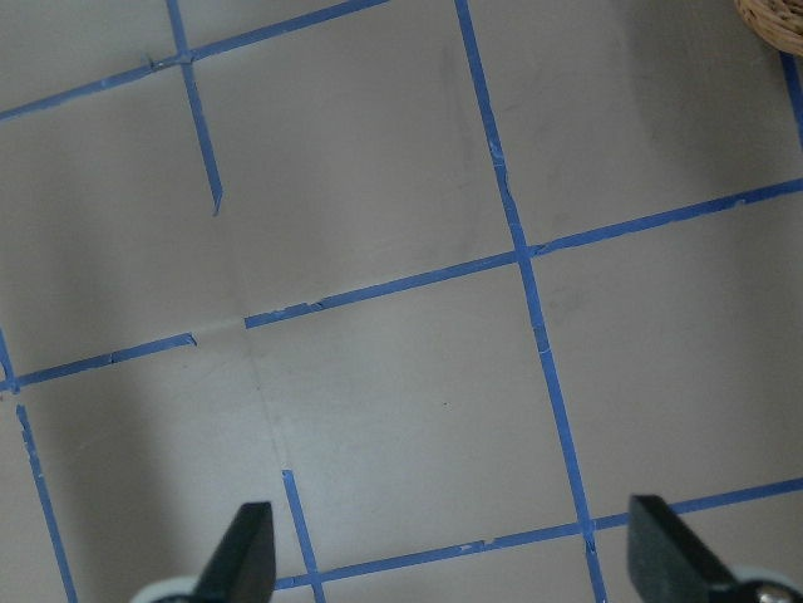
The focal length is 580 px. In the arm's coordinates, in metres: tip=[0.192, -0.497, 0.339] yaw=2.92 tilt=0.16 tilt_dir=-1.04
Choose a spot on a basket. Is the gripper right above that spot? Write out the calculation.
Basket: at (776, 19)
Spot straight below the gripper: (463, 369)
Offset right in the picture ~ 0.215 m
Offset up in the picture ~ 0.243 m
Picture right, in the arm's axes = (cos(yaw), sin(yaw)) = (cos(2.92), sin(2.92)) = (-0.976, 0.220)
Picture up, in the arm's axes = (-sin(yaw), cos(yaw)) = (-0.220, -0.976)
Move = offset right * picture right + offset up * picture up = 0.215 * (-0.976, 0.220) + 0.243 * (-0.220, -0.976) = (-0.263, -0.190) m
Goal = tip + move = (0.192, -0.497) + (-0.263, -0.190) = (-0.071, -0.687) m
Length of the move = sqrt((-0.263)**2 + (-0.190)**2) = 0.324 m
Lined up (within 0.02 m)? 0.324 >= 0.02, so no
